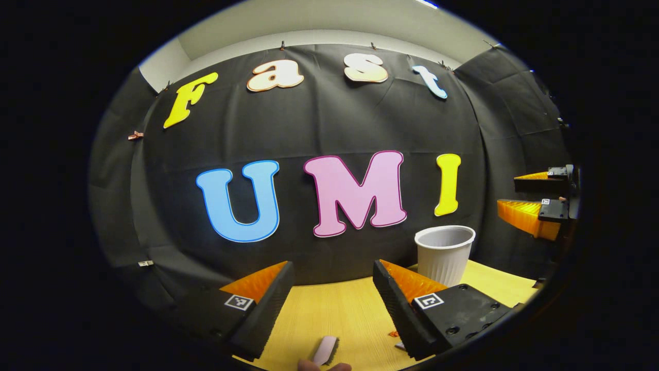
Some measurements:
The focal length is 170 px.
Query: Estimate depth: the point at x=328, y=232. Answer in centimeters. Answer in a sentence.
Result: The camera is separated from the point at x=328, y=232 by 41.2 centimeters.
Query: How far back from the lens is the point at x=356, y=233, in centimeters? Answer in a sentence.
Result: The distance between the lens and the point at x=356, y=233 is 43.1 centimeters.
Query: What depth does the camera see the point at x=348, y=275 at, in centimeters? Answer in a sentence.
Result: Looking through the camera, the point at x=348, y=275 is about 44.7 centimeters away.
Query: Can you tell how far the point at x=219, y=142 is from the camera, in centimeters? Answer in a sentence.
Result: Looking through the camera, the point at x=219, y=142 is about 35.4 centimeters away.
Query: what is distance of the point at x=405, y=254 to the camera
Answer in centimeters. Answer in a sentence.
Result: Relative to the camera, the point at x=405, y=254 sits at a depth of 45.9 centimeters.
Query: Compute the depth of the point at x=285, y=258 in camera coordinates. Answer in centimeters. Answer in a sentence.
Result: The range from the camera to the point at x=285, y=258 is 41.4 centimeters.
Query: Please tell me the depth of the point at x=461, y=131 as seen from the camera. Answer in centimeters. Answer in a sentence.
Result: The range from the camera to the point at x=461, y=131 is 42.5 centimeters.
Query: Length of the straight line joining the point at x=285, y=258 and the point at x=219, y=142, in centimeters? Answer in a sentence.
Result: From the point at x=285, y=258 to the point at x=219, y=142 it is 40.6 centimeters.
